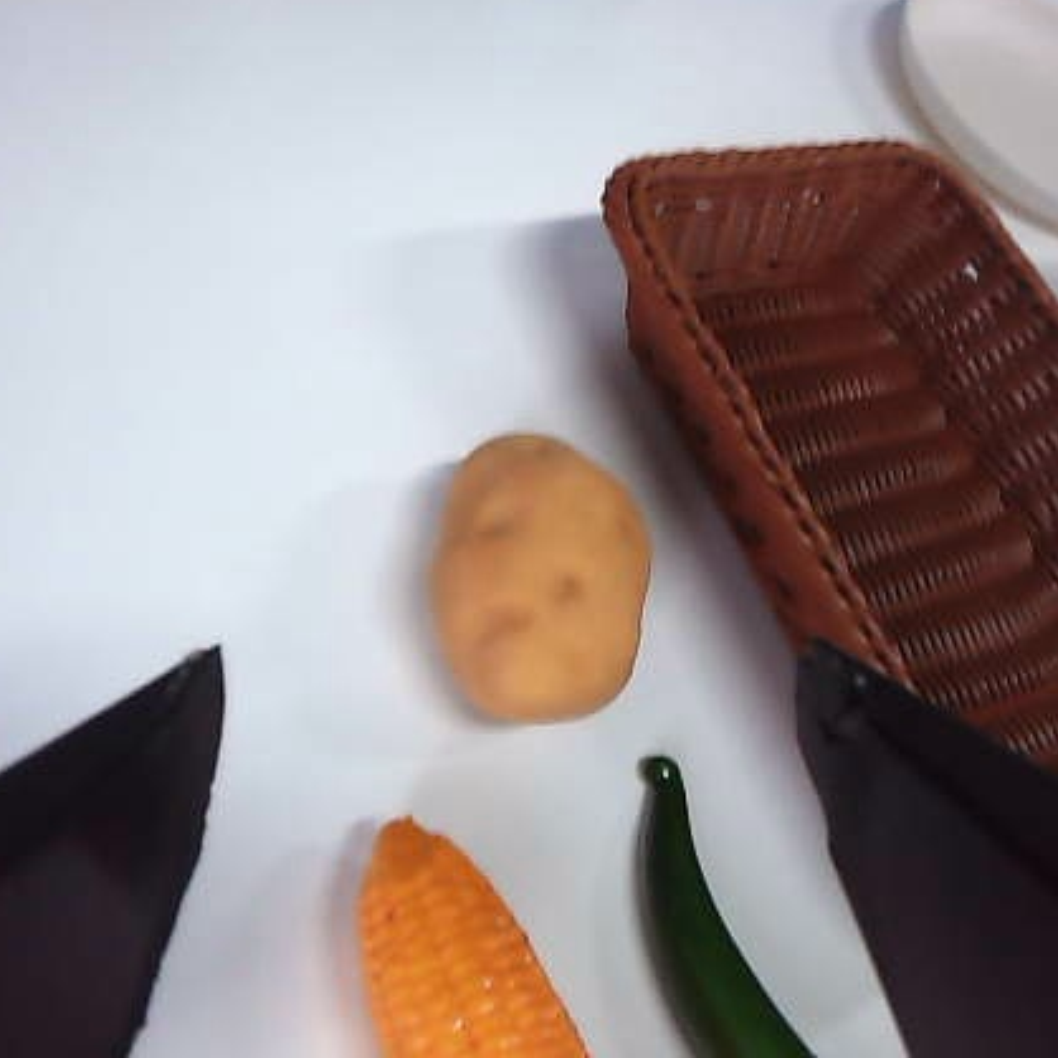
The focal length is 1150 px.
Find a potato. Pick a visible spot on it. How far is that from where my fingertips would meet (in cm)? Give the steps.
Where the fingertips would meet: pixel (512, 684), depth ≈ 13.3 cm
Potato: pixel (542, 580), depth ≈ 31.6 cm
Forward = object depth - fingertip depth = 31.6 - 13.3 = 18.3 cm
Right of the fingertips ≈ 0.8 cm
Down from the fingertips ≈ 0.9 cm
Distance = √(forward² + right² + down²) = √(18.3² + 0.8² + 0.9²) = 18.3 cm
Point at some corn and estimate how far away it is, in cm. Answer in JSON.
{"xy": [454, 973], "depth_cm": 27.0}
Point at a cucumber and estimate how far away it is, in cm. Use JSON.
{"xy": [707, 947], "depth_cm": 31.6}
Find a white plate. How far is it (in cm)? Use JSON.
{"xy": [1044, 105], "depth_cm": 69.2}
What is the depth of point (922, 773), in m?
0.100
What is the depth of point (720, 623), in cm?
40.9
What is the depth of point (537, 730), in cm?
36.4
